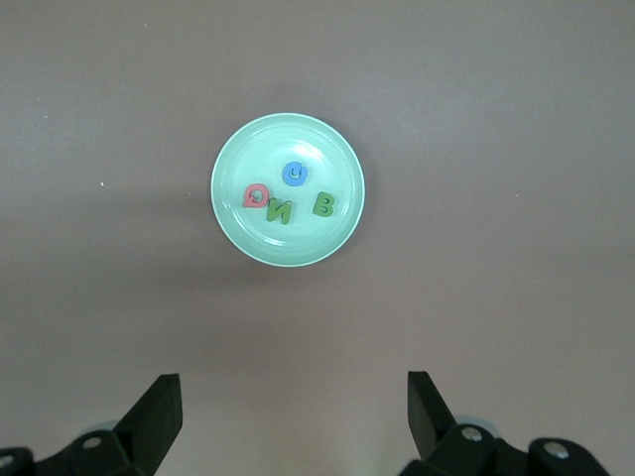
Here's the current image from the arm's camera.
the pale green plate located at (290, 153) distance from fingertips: 38 cm
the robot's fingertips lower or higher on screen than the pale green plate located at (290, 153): lower
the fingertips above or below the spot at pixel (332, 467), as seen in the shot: above
